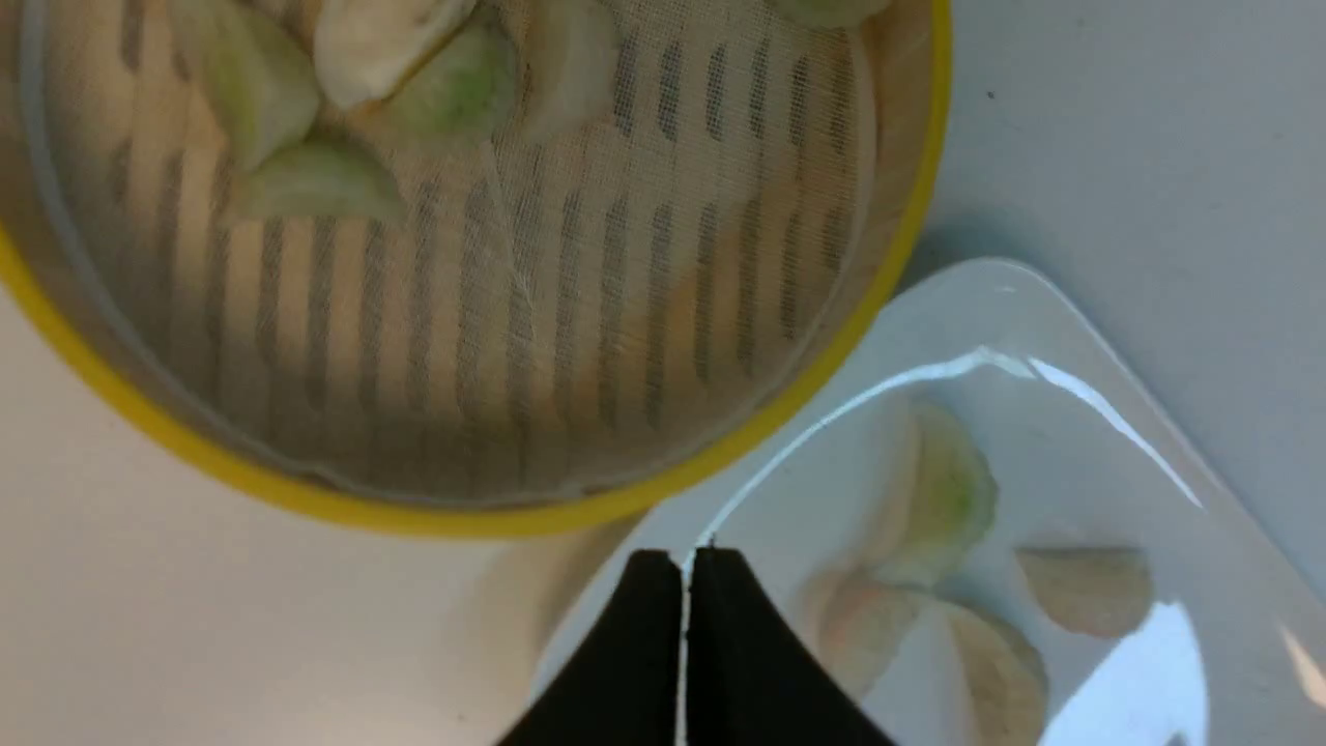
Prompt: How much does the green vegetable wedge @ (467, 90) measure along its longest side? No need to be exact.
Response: 4 cm

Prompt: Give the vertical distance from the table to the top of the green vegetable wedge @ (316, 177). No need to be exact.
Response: 4 cm

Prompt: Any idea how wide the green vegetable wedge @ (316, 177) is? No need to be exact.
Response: 2 cm

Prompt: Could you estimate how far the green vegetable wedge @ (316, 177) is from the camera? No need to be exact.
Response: 27 cm

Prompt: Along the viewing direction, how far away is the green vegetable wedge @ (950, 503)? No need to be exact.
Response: 31 cm

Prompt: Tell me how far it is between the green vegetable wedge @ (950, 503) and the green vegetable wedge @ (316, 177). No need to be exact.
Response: 22 cm

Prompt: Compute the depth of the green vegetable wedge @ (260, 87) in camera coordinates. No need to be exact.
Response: 26 cm

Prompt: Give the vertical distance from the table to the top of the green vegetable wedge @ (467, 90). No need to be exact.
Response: 5 cm

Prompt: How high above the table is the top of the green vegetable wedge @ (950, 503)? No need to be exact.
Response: 2 cm

